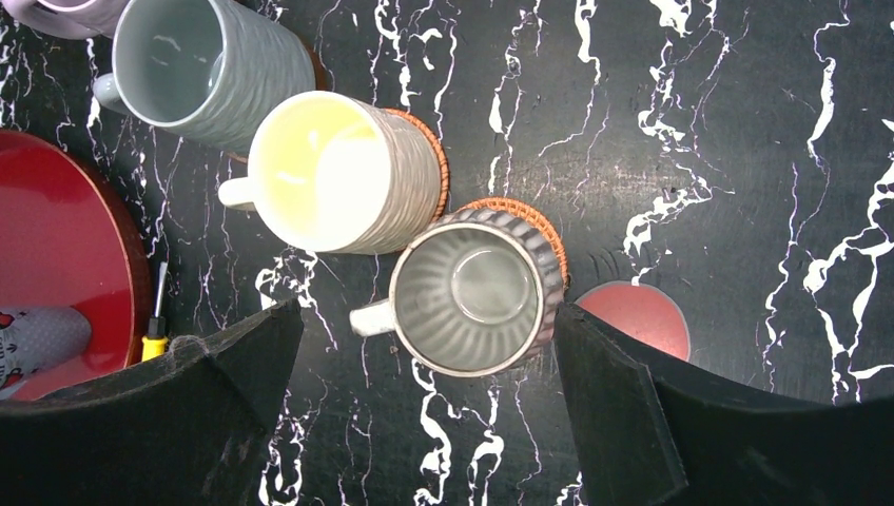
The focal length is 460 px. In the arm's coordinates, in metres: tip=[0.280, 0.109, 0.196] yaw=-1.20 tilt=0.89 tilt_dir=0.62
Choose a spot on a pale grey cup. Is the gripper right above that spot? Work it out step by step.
Pale grey cup: at (475, 290)
Going straight down, the gripper lands at: (505, 277)
Gap right in the picture ~ -0.020 m
Gap up in the picture ~ -0.008 m
Picture right, in the arm's axes = (cos(yaw), sin(yaw)) = (cos(-1.20), sin(-1.20)) = (0.362, -0.932)
Picture up, in the arm's axes = (-sin(yaw), cos(yaw)) = (0.932, 0.362)
Move = gap right * picture right + gap up * picture up = -0.020 * (0.362, -0.932) + (-0.008) * (0.932, 0.362) = (-0.015, 0.016) m
Goal = tip + move = (0.280, 0.109) + (-0.015, 0.016) = (0.265, 0.125) m
Length of the move = sqrt((-0.015)**2 + 0.016**2) = 0.022 m
Lined up (within 0.02 m)? 0.022 >= 0.02, so no
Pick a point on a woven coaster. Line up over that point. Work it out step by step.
Woven coaster: at (445, 171)
Going straight down, the gripper lands at: (505, 277)
Gap right in the picture ~ -0.043 m
Gap up in the picture ~ 0.076 m
Picture right, in the arm's axes = (cos(yaw), sin(yaw)) = (cos(-1.20), sin(-1.20)) = (0.362, -0.932)
Picture up, in the arm's axes = (-sin(yaw), cos(yaw)) = (0.932, 0.362)
Move = gap right * picture right + gap up * picture up = -0.043 * (0.362, -0.932) + 0.076 * (0.932, 0.362) = (0.055, 0.068) m
Goal = tip + move = (0.280, 0.109) + (0.055, 0.068) = (0.335, 0.177) m
Length of the move = sqrt(0.055**2 + 0.068**2) = 0.087 m
Lined up to begin with (within 0.02 m)? 0.087 >= 0.02, so no
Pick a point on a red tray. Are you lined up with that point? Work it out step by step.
Red tray: at (73, 255)
Going straight down, the gripper lands at: (505, 277)
Gap right in the picture ~ -0.407 m
Gap up in the picture ~ 0.016 m
Picture right, in the arm's axes = (cos(yaw), sin(yaw)) = (cos(-1.20), sin(-1.20)) = (0.362, -0.932)
Picture up, in the arm's axes = (-sin(yaw), cos(yaw)) = (0.932, 0.362)
Move = gap right * picture right + gap up * picture up = -0.407 * (0.362, -0.932) + 0.016 * (0.932, 0.362) = (-0.132, 0.385) m
Goal = tip + move = (0.280, 0.109) + (-0.132, 0.385) = (0.148, 0.494) m
Length of the move = sqrt((-0.132)**2 + 0.385**2) = 0.407 m
Lined up (within 0.02 m)? 0.407 >= 0.02, so no
